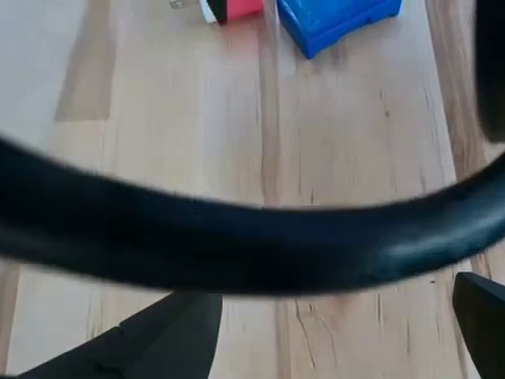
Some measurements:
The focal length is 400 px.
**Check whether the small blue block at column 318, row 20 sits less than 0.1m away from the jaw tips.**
No.

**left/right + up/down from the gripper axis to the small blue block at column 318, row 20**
Left: 0.006m, up: 0.082m.

